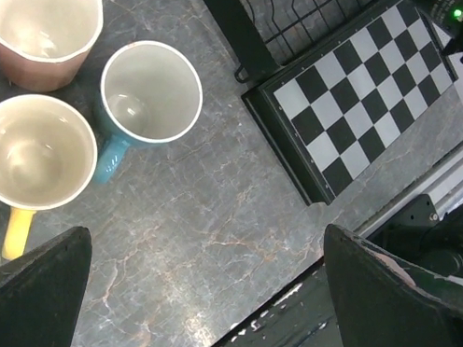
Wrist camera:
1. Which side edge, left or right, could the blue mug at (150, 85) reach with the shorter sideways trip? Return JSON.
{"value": "left"}
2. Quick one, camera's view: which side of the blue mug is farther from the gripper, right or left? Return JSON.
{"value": "left"}
